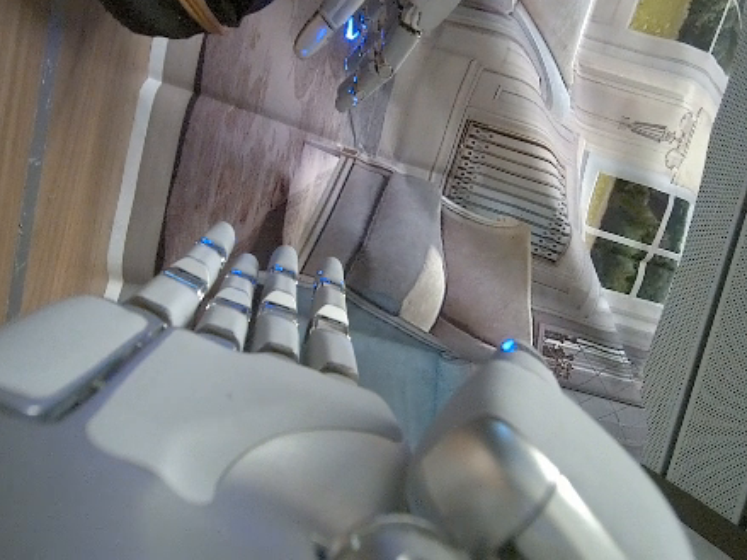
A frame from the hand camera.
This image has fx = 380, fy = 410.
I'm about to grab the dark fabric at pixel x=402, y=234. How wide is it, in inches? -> About 3.4 in.
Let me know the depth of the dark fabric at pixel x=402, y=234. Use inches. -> About 20.0 in.
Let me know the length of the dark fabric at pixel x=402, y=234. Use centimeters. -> About 17.6 cm.
